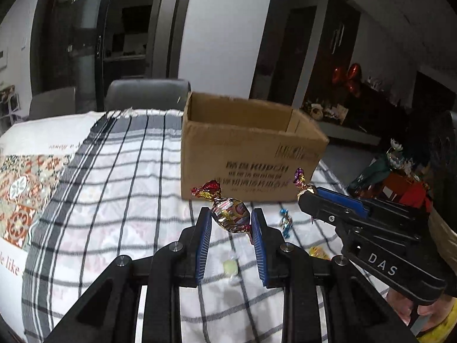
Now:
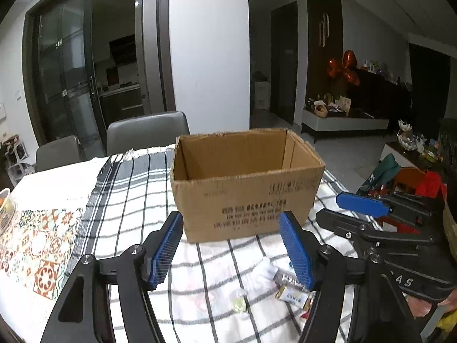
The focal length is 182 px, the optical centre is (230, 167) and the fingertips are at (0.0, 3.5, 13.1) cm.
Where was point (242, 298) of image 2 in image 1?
[234, 261]
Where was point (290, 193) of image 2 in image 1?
[294, 160]
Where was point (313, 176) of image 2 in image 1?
[316, 149]
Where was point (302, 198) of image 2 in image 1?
[303, 169]
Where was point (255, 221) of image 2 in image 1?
[254, 184]
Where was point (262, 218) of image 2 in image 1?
[261, 182]
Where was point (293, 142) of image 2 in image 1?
[298, 119]
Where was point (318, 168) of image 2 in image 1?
[323, 142]
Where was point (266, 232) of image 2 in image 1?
[260, 200]
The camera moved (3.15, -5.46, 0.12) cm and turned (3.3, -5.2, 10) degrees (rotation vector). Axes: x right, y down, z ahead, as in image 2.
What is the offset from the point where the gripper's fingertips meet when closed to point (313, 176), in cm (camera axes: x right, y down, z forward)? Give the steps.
Same point in image 1: (316, 149)
Lens distortion: too large to triangulate
Depth by eye ≈ 25.5 cm
Right of the camera ≈ 12.5 cm
Down from the camera ≈ 1.4 cm
Offset = (right, down, depth) − fingertips = (12.5, 1.4, 25.5) − (0.0, 3.5, 13.1) = (12.5, -2.1, 12.4) cm
Between the fingers? no
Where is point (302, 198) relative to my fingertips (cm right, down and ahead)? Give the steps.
Same point in image 1: (303, 169)
Lens distortion: too large to triangulate
Depth by eye ≈ 28.0 cm
Right of the camera ≈ 11.8 cm
Down from the camera ≈ 5.2 cm
Offset = (right, down, depth) − fingertips = (11.8, 5.2, 28.0) − (0.0, 3.5, 13.1) = (11.8, 1.7, 14.9) cm
Between the fingers? no
